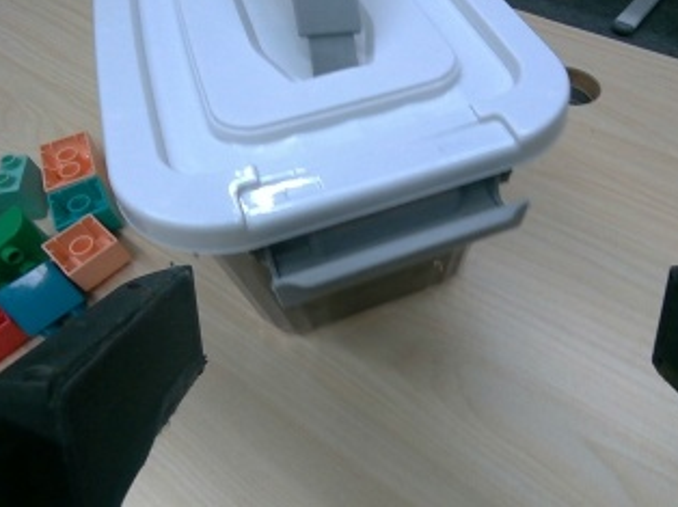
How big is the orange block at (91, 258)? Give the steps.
True size ≈ 3.6 cm
Edge pixels: (68, 229), (106, 276)
Apparent size = √((106 - 68)² + (276 - 229)²) = 60 px
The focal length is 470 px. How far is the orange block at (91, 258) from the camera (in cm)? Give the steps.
Depth = focal length × true size / apparent size = 470 × 3.6 / 60 = 28.2 cm
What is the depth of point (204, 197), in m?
0.144
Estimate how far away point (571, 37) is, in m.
0.422
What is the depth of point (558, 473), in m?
0.216
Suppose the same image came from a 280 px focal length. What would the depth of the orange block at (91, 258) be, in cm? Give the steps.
Depth = focal length × true size / apparent size = 280 × 3.6 / 60 = 16.8 cm
